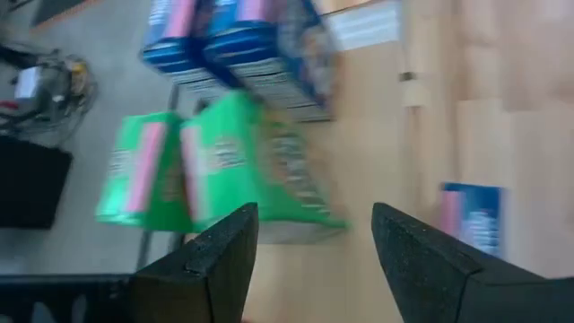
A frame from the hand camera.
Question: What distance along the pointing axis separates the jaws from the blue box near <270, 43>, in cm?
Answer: 8.5 cm

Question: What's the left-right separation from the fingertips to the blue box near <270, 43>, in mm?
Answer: Left: 22 mm

